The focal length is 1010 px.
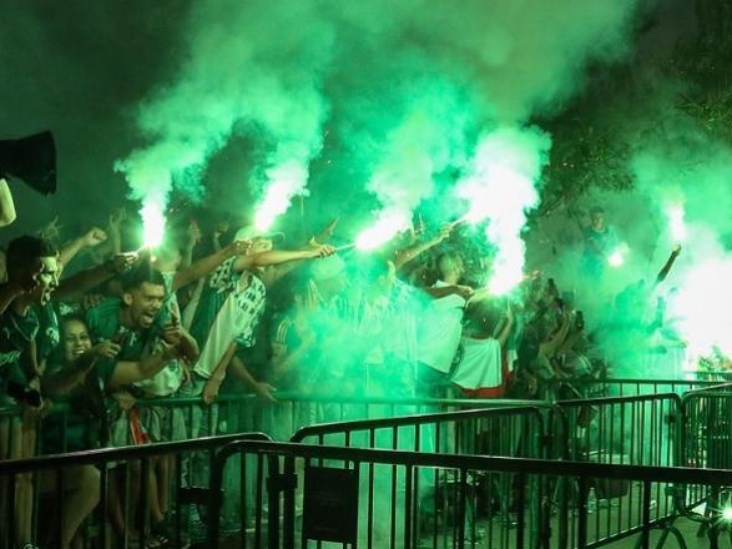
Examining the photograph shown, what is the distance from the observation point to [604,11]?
13728 mm

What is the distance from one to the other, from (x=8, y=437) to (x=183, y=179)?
10.2 ft

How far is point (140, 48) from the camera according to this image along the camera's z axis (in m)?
8.39

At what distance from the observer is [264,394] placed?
8033mm

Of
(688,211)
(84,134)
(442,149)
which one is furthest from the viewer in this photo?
(688,211)

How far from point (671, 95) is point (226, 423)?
10994 mm

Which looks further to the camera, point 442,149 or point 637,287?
point 637,287

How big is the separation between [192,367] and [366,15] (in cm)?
447

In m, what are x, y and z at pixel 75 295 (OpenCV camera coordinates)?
(-1.94, 0.14, 6.73)

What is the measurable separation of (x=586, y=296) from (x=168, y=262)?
1045 centimetres

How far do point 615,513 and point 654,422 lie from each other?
1.39m

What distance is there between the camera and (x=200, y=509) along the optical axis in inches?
291

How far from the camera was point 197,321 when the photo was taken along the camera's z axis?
7952 millimetres

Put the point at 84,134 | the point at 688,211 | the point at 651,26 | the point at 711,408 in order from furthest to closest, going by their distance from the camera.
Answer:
the point at 688,211, the point at 651,26, the point at 711,408, the point at 84,134

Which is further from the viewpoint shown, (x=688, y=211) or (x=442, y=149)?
(x=688, y=211)

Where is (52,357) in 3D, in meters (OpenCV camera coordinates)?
(-2.02, 0.53, 6.49)

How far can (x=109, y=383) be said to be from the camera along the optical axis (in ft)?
22.1

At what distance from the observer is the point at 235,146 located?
354 inches

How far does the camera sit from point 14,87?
745cm

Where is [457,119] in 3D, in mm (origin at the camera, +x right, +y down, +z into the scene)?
(1048, -1788, 11584)

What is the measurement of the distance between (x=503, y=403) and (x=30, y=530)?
153 inches

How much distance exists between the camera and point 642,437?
28.4 ft

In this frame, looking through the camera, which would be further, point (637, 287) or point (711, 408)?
point (637, 287)
